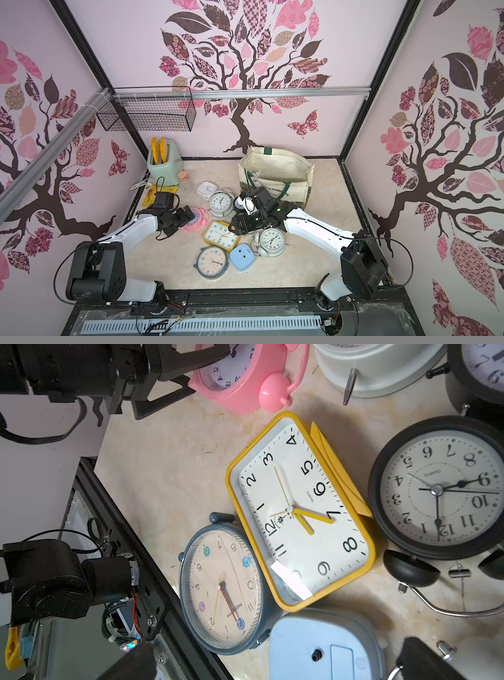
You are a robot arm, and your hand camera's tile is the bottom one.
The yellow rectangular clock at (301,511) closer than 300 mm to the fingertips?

yes

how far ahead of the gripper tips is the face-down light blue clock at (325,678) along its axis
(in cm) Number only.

5.9

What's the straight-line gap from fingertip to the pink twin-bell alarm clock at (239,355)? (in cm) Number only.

27.3

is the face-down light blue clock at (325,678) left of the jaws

no

